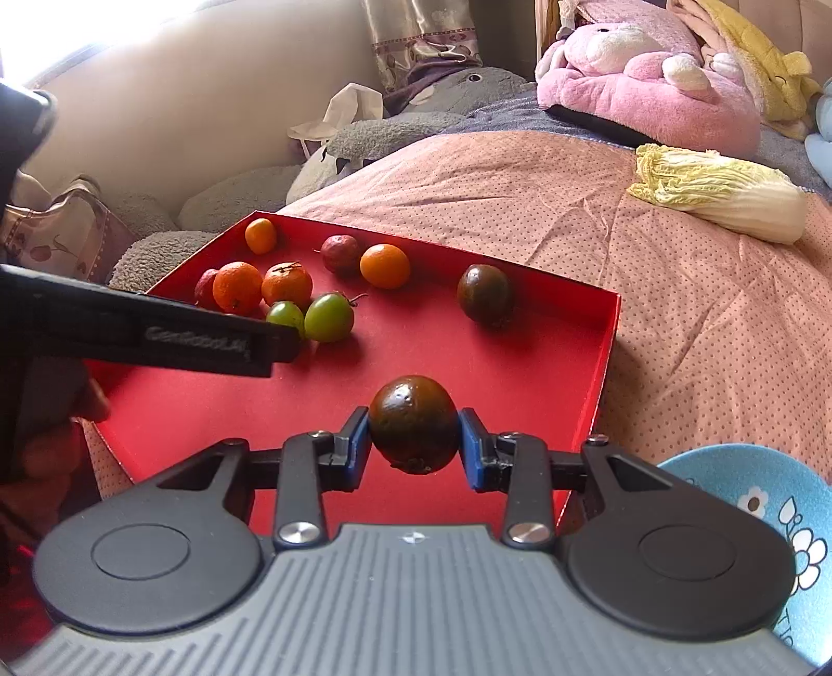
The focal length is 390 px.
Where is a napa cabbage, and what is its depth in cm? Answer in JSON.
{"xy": [717, 193], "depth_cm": 28.2}
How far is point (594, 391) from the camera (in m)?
0.194
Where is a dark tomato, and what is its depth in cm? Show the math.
Location: (484, 295)
Opposite edges: (461, 276), (511, 314)
Apparent span = √((511 − 461)² + (314 − 276)²) = 63 px
Real span ≈ 4.0 cm
Depth = focal length × real span / apparent span = 390 × 4.0 / 63 = 24.8 cm
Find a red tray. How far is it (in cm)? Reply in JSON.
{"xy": [519, 359], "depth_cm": 23.2}
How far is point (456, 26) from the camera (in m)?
1.129
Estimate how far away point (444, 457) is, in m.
0.123
